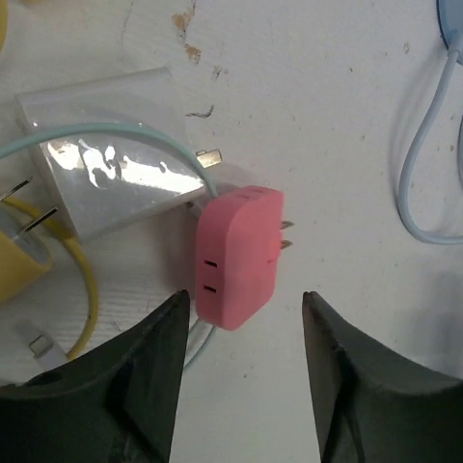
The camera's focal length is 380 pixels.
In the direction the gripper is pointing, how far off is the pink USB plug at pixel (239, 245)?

2.1 centimetres

